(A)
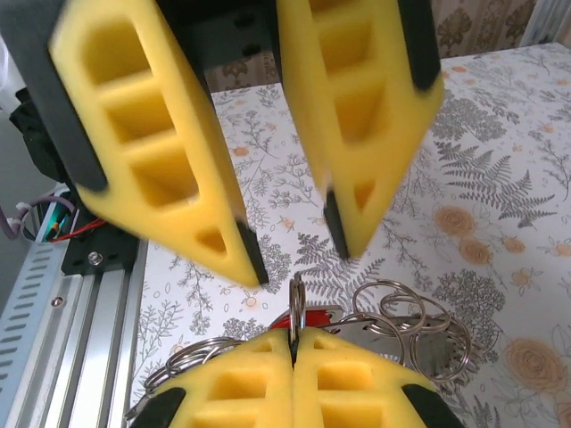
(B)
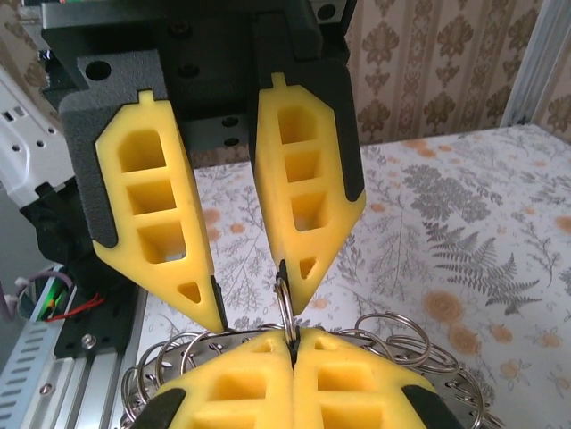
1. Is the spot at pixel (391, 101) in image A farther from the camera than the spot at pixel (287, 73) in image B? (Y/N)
N
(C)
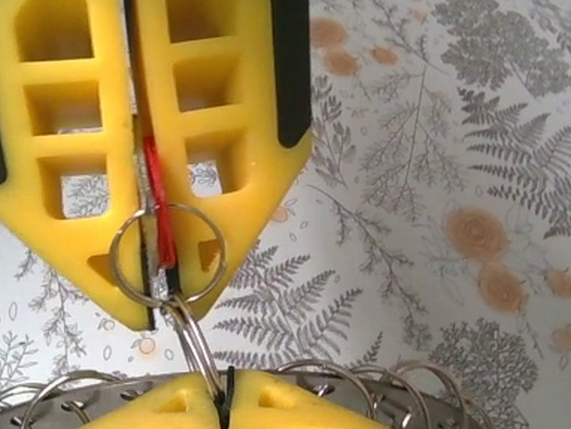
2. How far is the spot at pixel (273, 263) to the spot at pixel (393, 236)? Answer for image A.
Approximately 0.125 meters
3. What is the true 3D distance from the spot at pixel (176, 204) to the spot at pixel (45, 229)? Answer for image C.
Approximately 0.020 meters
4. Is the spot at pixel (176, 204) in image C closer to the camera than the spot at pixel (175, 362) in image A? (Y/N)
Y
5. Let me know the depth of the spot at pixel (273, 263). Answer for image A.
Approximately 0.342 meters
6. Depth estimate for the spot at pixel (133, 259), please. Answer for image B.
Approximately 0.090 meters
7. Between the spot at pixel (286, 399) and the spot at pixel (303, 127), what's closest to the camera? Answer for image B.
The spot at pixel (286, 399)
